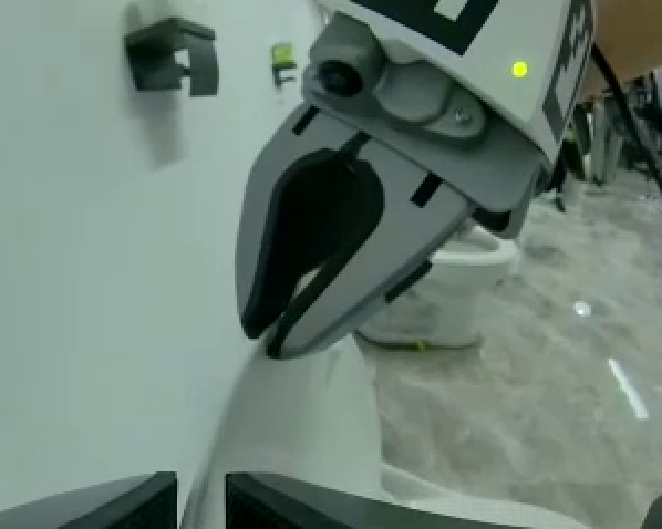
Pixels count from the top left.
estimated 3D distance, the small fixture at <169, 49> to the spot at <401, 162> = 0.553 metres
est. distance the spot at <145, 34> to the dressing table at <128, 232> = no dressing table in view
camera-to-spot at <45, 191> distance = 0.297 metres
